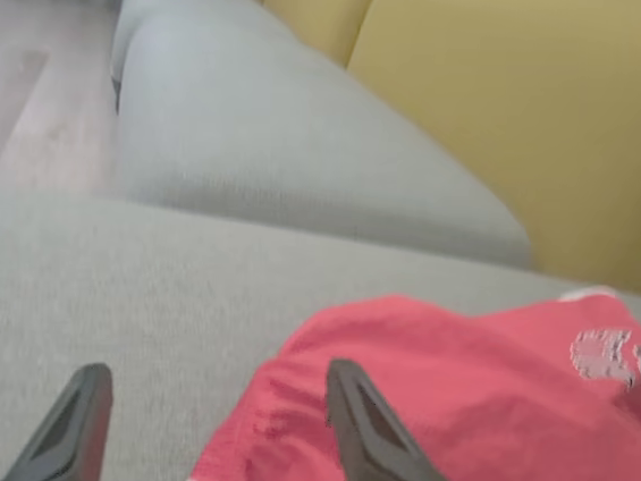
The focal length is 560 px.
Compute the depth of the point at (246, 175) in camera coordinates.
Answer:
674 mm.
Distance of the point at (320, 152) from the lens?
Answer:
770 mm.
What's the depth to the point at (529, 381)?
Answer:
263 mm.
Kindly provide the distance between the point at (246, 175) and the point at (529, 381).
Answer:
471 mm.
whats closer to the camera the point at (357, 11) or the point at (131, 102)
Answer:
The point at (131, 102).
